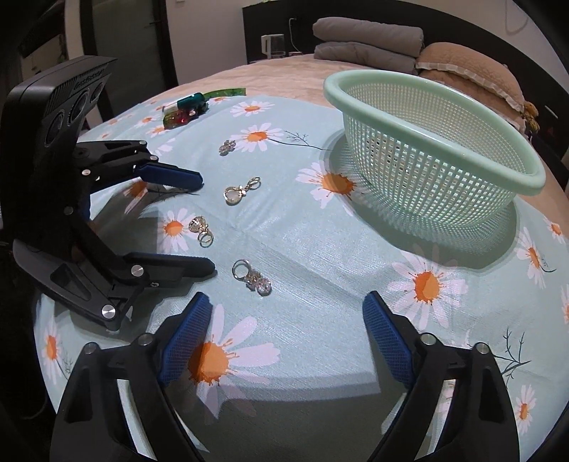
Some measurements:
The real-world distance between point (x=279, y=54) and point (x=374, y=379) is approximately 190.2 cm.
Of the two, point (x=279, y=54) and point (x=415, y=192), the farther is point (x=279, y=54).
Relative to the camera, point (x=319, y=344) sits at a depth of 9.6 cm.
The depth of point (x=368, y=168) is 14.6 cm.
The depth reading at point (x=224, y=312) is 10.8 cm.
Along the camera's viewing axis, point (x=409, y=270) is 11.5 cm out.
